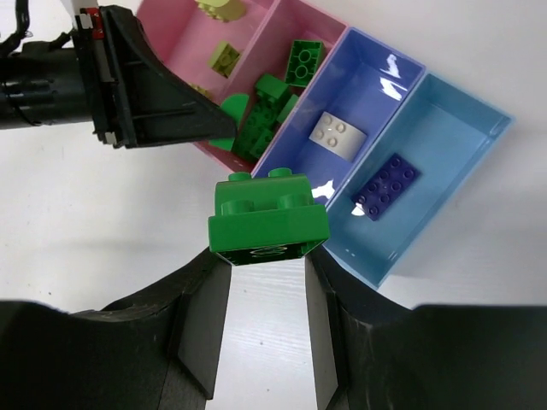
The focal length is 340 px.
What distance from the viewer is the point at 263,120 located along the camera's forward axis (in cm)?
36.9

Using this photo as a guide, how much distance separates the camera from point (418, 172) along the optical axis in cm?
31.8

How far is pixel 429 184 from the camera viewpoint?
0.32m

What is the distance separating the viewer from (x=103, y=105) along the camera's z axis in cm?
24.0

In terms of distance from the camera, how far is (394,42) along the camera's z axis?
337 millimetres

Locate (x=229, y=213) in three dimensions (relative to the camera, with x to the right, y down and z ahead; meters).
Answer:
(-0.014, 0.003, 0.089)

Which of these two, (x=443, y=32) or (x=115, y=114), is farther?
(x=443, y=32)

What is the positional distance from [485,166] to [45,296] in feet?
2.02

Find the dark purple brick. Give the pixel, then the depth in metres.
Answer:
(386, 187), 0.328 metres

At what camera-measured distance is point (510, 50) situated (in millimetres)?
301

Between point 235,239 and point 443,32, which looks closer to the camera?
point 235,239

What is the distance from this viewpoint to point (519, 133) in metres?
0.30

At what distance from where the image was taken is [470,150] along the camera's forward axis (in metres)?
0.31

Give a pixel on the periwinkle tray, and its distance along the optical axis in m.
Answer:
[376, 95], 0.340 m

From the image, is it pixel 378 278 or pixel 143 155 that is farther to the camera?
pixel 143 155

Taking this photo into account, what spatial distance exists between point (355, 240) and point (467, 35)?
0.22 meters

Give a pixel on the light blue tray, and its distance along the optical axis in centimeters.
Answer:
[444, 128], 31.7 centimeters

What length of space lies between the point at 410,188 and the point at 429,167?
2.6 cm

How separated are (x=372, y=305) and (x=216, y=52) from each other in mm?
343

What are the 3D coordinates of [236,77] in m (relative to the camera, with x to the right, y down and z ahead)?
(-0.043, -0.121, 0.323)
